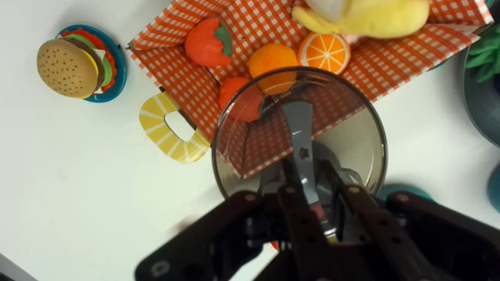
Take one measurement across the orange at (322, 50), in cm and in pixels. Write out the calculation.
True span ≈ 5.3 cm
Edge pixels: (301, 45), (350, 57)
Span in pixels = √((350 − 301)² + (57 − 45)²) = 50 px
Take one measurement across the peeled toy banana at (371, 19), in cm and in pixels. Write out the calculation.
True span ≈ 11.8 cm
Edge pixels: (296, 19), (427, 19)
Span in pixels = 427 − 296 = 131 px
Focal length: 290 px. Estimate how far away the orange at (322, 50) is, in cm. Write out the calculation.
Depth = focal length × true span / span in pixels = 290 × 5.3 / 50 = 30.7 cm
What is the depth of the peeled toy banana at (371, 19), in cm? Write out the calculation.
Depth = focal length × true span / span in pixels = 290 × 11.8 / 131 = 26.1 cm
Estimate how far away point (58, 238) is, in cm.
51.0
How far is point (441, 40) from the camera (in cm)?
24.8
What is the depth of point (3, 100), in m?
0.406
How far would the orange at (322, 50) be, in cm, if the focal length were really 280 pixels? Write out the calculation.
Depth = focal length × true span / span in pixels = 280 × 5.3 / 50 = 29.7 cm
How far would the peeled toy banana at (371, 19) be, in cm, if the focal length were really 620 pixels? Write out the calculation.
Depth = focal length × true span / span in pixels = 620 × 11.8 / 131 = 55.8 cm
